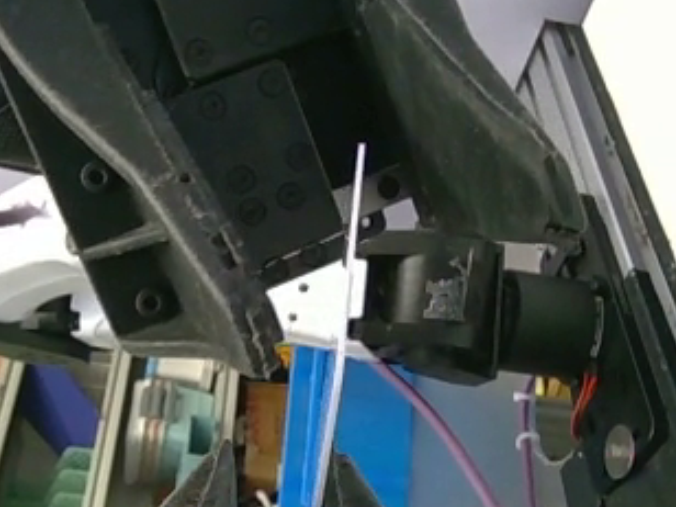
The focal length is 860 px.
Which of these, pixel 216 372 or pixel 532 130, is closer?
pixel 532 130

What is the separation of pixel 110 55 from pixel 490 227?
79 mm

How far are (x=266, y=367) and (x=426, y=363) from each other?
0.361 m

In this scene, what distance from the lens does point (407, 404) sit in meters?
0.896

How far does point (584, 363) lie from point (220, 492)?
0.431 metres

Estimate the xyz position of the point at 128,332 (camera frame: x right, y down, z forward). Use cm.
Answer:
(-4.8, 1.8, 19.4)

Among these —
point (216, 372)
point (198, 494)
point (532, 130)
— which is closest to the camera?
point (198, 494)

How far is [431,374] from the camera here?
0.496 metres

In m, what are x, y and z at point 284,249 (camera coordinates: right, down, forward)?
(-0.013, -0.001, 0.207)

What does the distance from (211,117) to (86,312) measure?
13.79 inches

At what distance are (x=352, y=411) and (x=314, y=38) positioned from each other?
2.311 ft

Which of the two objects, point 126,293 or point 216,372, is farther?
point 216,372

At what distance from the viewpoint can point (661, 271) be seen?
0.480 meters

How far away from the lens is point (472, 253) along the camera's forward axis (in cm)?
48.5

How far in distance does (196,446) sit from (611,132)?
6.381 ft

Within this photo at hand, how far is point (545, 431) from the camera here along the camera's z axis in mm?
576

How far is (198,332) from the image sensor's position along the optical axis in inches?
6.83

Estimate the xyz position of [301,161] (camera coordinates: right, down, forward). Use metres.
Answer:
(-0.009, -0.021, 0.206)

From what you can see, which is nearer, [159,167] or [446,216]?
[159,167]

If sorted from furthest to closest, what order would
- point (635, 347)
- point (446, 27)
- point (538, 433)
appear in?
point (538, 433) → point (635, 347) → point (446, 27)

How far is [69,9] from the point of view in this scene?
0.560 feet

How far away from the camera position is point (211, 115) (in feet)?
0.663

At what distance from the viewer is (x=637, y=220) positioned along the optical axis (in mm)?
515
